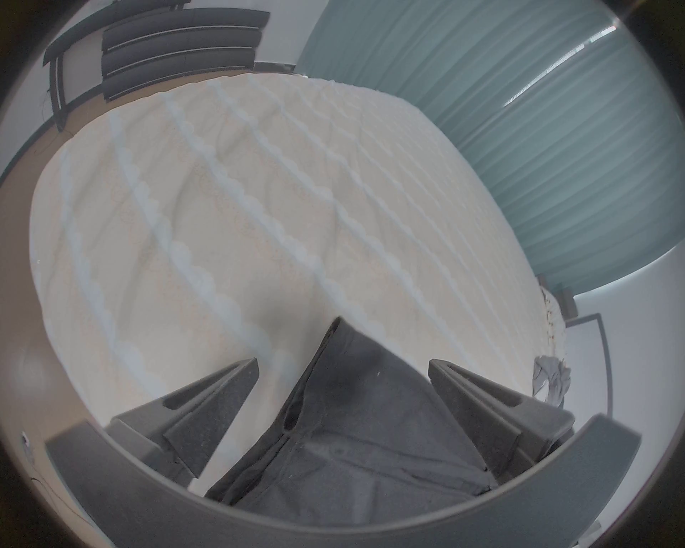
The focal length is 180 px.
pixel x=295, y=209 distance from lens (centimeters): 17.8
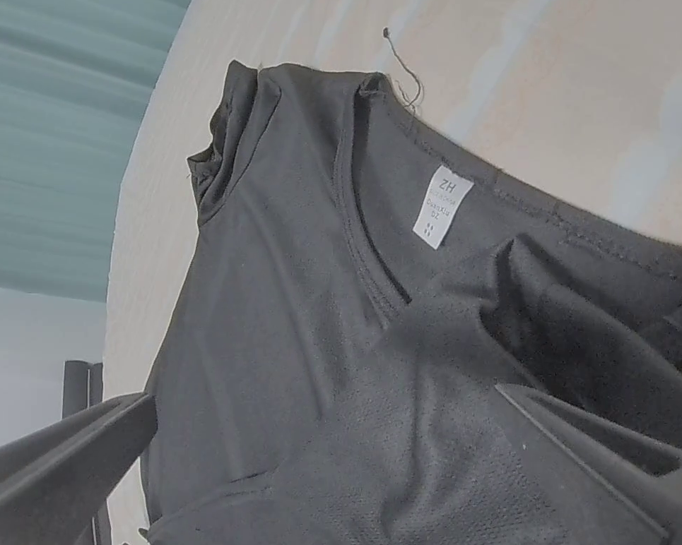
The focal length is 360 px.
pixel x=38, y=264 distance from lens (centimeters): 186.9
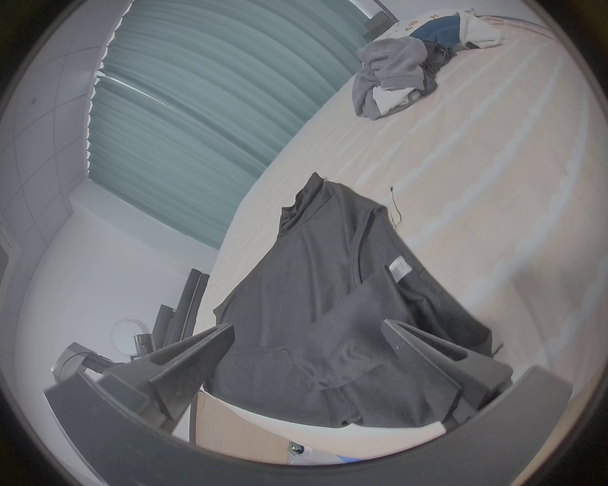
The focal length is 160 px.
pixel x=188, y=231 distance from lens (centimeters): 218.6
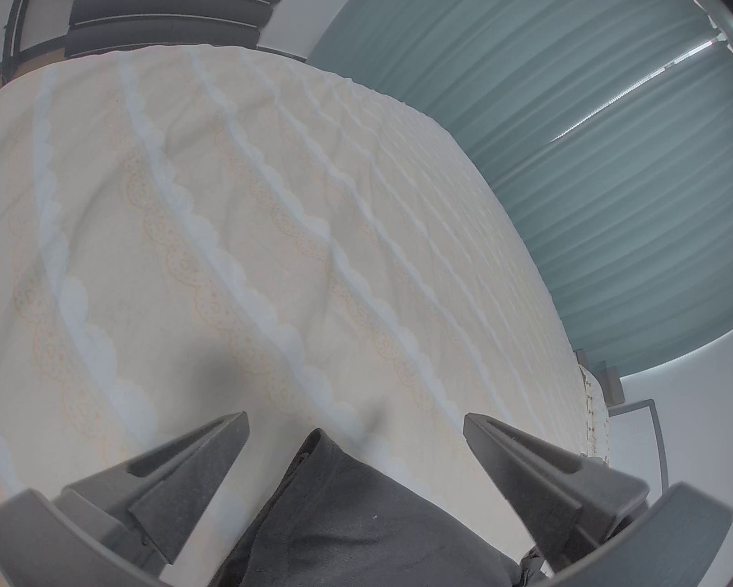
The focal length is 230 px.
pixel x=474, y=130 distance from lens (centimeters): 114.9
